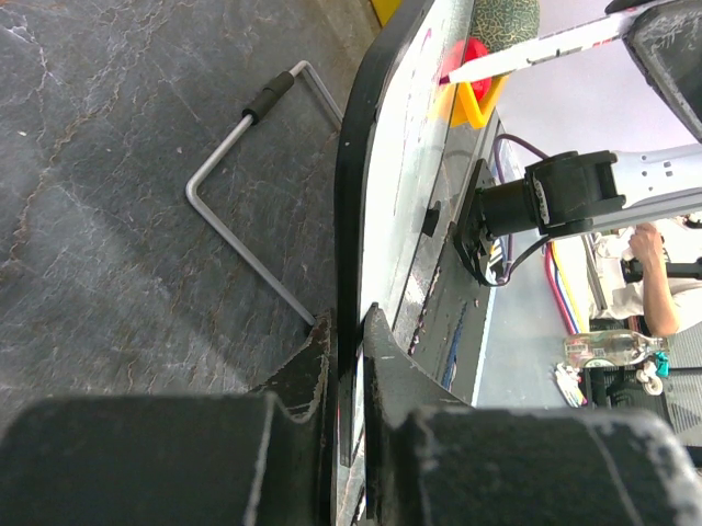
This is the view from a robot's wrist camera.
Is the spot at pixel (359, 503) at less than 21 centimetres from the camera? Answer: No
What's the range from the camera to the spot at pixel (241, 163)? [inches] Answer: Roughly 9.2 inches
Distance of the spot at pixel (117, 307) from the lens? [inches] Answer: Roughly 6.5 inches
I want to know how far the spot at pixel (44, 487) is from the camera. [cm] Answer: Roughly 3.1 centimetres
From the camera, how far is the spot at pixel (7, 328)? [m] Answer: Roughly 0.137 metres
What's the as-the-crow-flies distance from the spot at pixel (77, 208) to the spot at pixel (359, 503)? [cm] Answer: Roughly 22.5 centimetres
